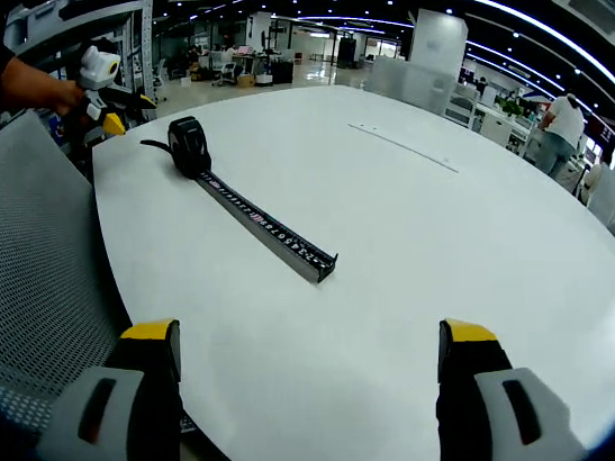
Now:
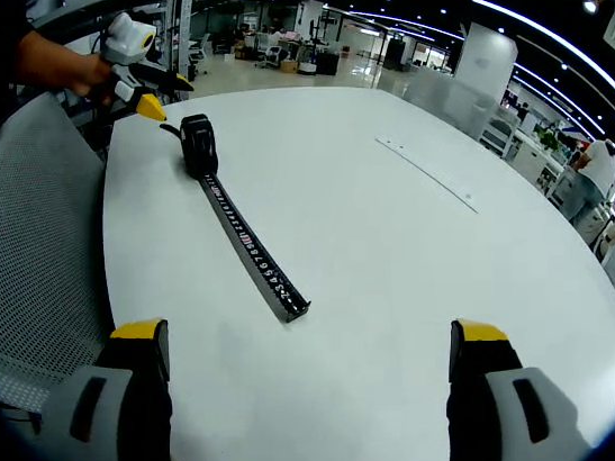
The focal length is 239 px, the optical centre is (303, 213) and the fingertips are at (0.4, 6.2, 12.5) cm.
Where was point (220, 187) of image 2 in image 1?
[218, 180]
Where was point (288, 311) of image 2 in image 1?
[318, 270]
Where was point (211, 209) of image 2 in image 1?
[214, 200]
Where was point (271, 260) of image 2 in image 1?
[287, 229]
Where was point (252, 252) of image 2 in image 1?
[267, 227]
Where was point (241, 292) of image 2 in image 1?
[260, 265]
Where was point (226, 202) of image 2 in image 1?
[228, 192]
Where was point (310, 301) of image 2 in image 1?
[336, 257]
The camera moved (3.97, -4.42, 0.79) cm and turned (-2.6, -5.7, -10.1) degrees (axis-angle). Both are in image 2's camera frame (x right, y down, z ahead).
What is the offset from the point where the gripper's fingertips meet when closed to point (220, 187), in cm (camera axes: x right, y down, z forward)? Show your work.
Match in image 1: (218, 180)
Lens distortion: small
Without the rotation = (218, 180) rotated by (2.6, 5.7, 10.1) degrees = (251, 158)
Parallax in x = 251 - 220 = 31 px
Pixels from centre = 251 - 303 = -52 px
Depth = (focal length * move right - pixels from centre * move ahead) / parallax = (239 * 3.97 - (-52) * 0.79) / 31 = (948.83 - (-41.08)) / 31 = 989.91 / 31 = 31.9 cm
Right of the camera: about -11.5 cm
Down from the camera: about -3.7 cm
From the fingertips = (right, down, depth) - fingertips = (-11.5, -3.7, 31.9) - (0.4, 6.2, 12.5) = (-11.9, -9.9, 19.4) cm
Would closing now pinch that exact spot? no
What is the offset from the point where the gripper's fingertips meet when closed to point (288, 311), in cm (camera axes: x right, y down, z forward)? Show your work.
Match in image 1: (318, 270)
Lens distortion: too large to triangulate
Depth: about 20.7 cm
Right of the camera: about -1.4 cm
Down from the camera: about 9.1 cm
From the fingertips = (right, down, depth) - fingertips = (-1.4, 9.1, 20.7) - (0.4, 6.2, 12.5) = (-1.8, 2.9, 8.2) cm
Would closing now pinch that exact spot? no
